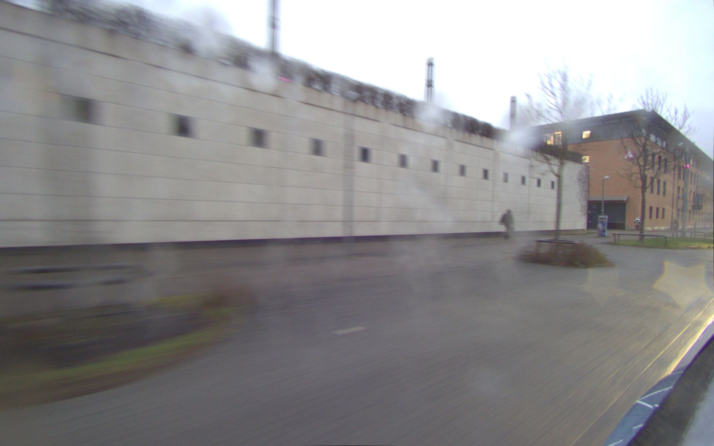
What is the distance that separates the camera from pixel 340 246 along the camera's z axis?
12.8 m

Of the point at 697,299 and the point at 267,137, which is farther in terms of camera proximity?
the point at 267,137

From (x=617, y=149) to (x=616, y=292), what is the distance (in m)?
48.9

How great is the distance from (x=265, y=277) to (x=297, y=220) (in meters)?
6.45

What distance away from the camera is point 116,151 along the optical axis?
32.3ft

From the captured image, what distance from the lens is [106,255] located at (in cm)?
863

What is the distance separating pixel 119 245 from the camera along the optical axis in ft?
32.5

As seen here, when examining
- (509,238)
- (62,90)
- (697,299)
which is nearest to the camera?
(62,90)

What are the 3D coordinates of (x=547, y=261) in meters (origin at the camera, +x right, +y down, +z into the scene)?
(5.88, 1.24, 11.10)

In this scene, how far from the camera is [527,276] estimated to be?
27.9 ft

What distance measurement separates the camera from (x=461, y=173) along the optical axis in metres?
20.0

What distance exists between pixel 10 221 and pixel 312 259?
6.98m

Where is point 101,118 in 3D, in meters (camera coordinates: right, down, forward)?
(-6.52, -2.51, 9.59)

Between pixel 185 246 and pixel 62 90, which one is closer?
pixel 62 90

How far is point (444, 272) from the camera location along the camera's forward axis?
8.56 meters

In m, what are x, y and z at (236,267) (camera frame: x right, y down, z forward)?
(-2.50, 1.01, 7.98)

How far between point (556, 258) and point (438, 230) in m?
7.60

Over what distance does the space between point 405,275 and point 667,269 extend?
841cm

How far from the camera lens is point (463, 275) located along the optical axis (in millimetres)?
8260

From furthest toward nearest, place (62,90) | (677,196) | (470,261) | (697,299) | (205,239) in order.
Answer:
(677,196), (205,239), (470,261), (697,299), (62,90)

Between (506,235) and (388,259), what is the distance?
1303cm

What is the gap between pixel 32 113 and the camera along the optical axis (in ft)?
28.6

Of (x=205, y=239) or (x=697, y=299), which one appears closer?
(x=697, y=299)
